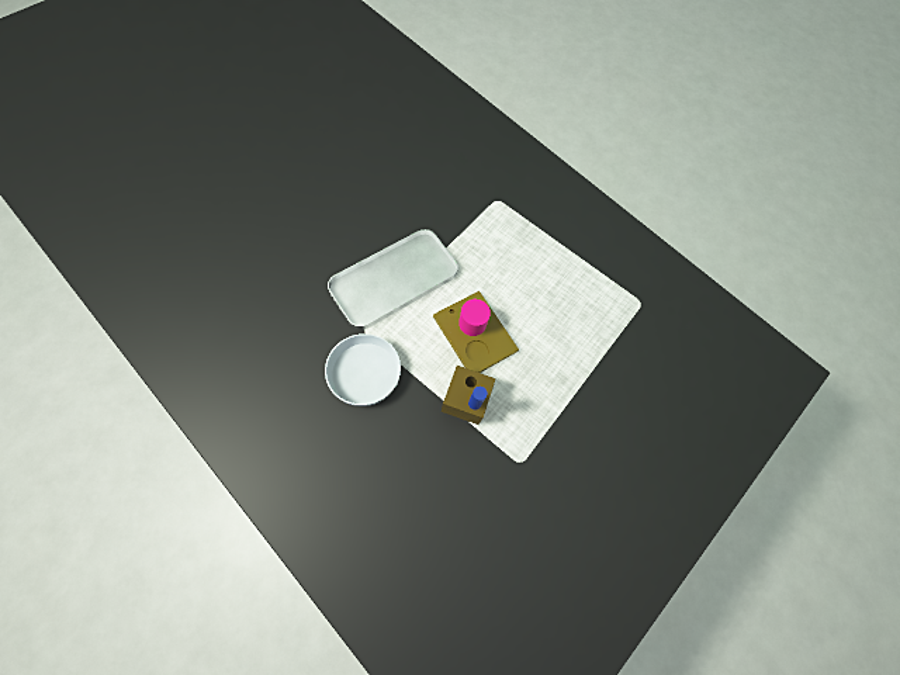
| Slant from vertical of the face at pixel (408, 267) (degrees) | 90° |
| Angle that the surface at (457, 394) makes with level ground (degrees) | 0° |
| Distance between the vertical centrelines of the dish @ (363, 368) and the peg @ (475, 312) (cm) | 20.4 centimetres |
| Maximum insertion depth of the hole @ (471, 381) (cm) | 2.3 centimetres |
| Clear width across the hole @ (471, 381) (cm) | 1.8 centimetres |
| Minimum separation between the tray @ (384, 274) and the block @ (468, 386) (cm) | 15.3 centimetres |
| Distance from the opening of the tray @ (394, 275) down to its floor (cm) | 1.3 centimetres |
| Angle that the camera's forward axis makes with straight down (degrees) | 22° |
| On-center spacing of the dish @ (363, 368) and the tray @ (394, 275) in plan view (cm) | 18.5 centimetres |
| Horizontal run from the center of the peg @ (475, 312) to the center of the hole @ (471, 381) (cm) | 12.1 centimetres |
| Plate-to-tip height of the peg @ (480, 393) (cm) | 6.2 centimetres |
